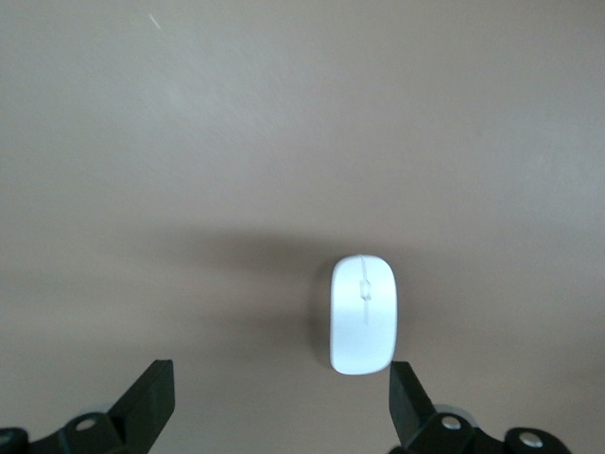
| the mouse at pixel 362,314 distance to camera | 32.0cm. |
| lens-to-point 477,23 distance | 31.1cm. |
| nearer to lens (point 411,413 / point 577,82) | Point 411,413. |
| point 365,78 distance to camera | 30.6cm. |
| range to point 171,194 | 29.9cm. |
| point 81,353 camera range | 31.1cm. |
| point 430,43 observed depth | 30.8cm. |
